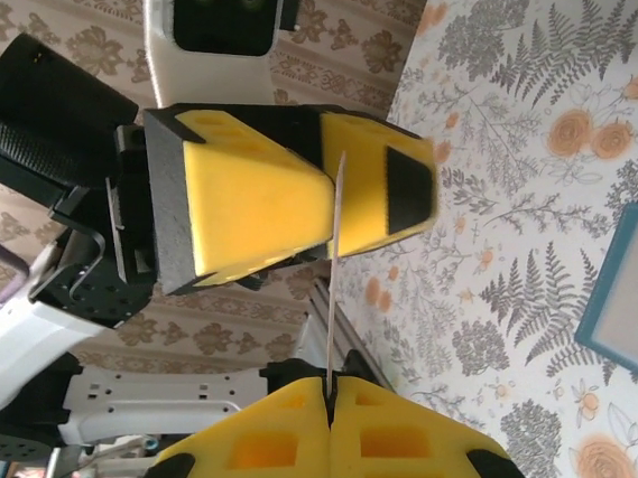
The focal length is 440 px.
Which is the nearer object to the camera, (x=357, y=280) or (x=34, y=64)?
(x=34, y=64)

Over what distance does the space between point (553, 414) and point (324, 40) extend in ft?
1.95

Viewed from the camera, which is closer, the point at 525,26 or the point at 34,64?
the point at 34,64

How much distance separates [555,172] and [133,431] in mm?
452

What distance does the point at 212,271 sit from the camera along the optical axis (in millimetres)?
112

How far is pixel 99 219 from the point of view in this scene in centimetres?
24.3

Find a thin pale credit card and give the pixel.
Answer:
[331, 314]

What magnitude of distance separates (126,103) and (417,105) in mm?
465

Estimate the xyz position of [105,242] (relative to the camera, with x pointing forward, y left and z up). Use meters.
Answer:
(0.242, 0.117, -0.002)

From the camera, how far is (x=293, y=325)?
2.755 feet

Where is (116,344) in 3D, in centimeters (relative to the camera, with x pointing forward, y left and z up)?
(75.6, 35.0, -18.2)

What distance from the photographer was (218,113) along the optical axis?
14.5cm

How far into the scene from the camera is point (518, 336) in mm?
364

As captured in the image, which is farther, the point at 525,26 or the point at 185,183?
the point at 525,26

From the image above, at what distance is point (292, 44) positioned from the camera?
672mm

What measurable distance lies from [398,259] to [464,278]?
13.4cm

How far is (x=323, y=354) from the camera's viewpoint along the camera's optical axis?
719 millimetres

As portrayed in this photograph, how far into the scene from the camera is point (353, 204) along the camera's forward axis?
14.5cm
